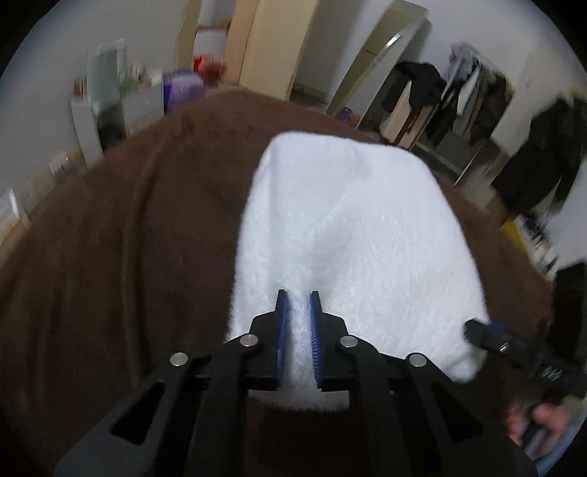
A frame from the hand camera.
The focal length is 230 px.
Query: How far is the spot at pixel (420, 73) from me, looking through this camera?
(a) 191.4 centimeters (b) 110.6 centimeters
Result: b
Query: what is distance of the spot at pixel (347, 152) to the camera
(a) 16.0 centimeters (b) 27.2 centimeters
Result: b
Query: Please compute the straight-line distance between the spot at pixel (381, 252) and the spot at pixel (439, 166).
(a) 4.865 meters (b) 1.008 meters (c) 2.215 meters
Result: c
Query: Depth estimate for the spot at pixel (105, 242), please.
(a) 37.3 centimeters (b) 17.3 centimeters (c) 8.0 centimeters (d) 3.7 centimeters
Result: b
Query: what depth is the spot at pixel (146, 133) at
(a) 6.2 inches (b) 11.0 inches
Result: b
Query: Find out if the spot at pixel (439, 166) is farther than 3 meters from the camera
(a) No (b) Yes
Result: a
